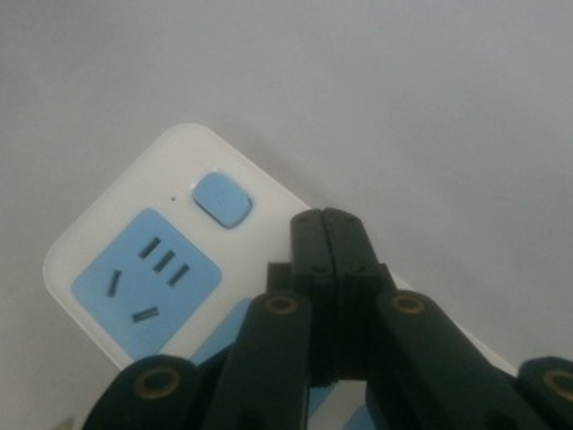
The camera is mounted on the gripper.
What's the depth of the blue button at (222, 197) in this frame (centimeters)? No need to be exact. 12
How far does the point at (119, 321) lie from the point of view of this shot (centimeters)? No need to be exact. 11
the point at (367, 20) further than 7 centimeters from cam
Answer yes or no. yes
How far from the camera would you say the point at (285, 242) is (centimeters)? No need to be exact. 11
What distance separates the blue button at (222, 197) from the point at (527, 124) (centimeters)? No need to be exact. 12
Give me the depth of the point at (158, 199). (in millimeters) 121
